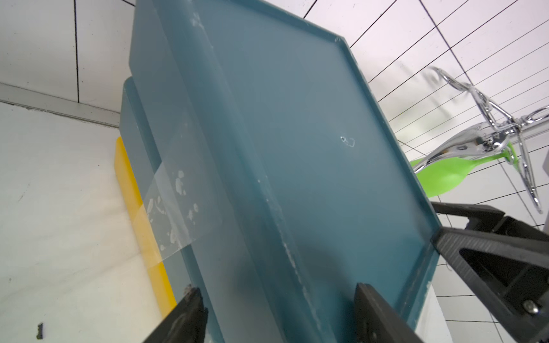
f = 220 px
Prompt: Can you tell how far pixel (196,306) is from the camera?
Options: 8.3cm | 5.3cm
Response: 8.3cm

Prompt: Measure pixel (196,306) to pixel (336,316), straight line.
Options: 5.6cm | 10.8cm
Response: 5.6cm

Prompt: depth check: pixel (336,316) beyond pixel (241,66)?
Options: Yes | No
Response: No

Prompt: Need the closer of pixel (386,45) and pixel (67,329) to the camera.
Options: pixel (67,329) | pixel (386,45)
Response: pixel (67,329)

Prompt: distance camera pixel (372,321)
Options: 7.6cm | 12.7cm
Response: 7.6cm

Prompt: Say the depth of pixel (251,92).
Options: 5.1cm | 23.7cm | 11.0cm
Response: 11.0cm

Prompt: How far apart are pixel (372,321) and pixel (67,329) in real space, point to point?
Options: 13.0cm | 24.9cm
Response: 24.9cm

